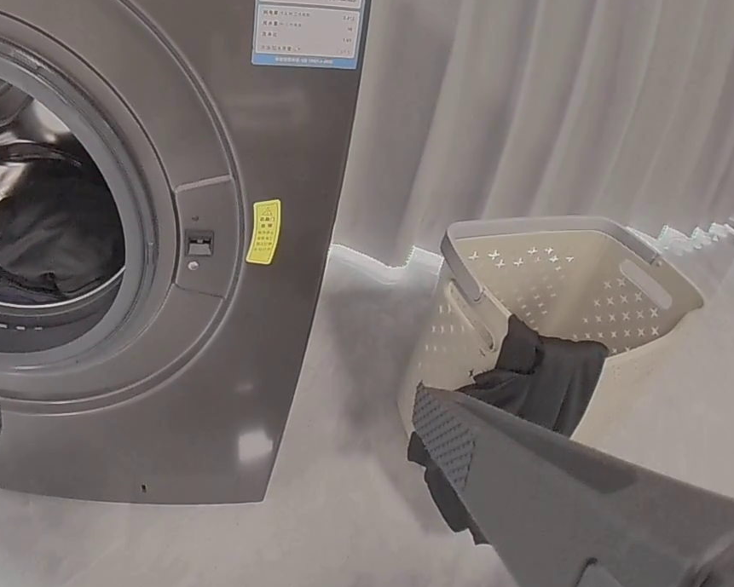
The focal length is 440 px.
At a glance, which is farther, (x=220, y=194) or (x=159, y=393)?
(x=159, y=393)

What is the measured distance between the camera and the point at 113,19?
18.5 centimetres

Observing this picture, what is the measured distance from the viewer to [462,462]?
99mm

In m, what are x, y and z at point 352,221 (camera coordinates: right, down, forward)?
(-0.033, -0.173, 1.098)

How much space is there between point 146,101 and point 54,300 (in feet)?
0.923

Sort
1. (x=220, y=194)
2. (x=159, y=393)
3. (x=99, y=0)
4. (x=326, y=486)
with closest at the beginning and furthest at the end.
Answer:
(x=99, y=0)
(x=220, y=194)
(x=159, y=393)
(x=326, y=486)

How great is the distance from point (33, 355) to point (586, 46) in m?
1.179

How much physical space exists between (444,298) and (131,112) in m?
0.486

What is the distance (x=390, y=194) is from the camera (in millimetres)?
1024

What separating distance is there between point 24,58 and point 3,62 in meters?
0.014

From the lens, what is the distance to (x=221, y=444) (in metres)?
0.481

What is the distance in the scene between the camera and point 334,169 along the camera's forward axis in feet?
0.966

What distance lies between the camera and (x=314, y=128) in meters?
0.269

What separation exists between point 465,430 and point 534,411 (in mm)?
443

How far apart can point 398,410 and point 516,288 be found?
11.34 inches

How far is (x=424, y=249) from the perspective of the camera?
1176 millimetres

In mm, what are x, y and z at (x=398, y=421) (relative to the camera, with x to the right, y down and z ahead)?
(60, 222, 812)

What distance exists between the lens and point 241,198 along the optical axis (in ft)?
0.945

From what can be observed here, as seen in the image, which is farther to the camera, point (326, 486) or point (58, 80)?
point (326, 486)

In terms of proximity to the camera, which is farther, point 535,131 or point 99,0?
point 535,131

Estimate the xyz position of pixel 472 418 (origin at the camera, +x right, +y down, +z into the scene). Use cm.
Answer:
(2.2, 2.6, 9.5)

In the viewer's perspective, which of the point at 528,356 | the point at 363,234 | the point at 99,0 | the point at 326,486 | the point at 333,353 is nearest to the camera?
the point at 99,0

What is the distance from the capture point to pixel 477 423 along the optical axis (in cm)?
9.2
